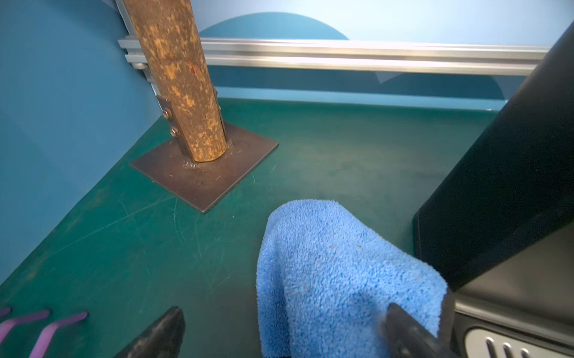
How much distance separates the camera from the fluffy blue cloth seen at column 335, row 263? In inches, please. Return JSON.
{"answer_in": 3.9}
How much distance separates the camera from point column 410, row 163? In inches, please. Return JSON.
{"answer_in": 10.1}
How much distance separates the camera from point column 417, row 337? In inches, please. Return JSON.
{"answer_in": 2.8}
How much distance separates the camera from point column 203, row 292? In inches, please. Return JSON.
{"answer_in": 6.4}
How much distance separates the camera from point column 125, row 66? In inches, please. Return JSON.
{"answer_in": 12.7}
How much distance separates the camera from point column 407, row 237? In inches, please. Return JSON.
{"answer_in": 7.5}
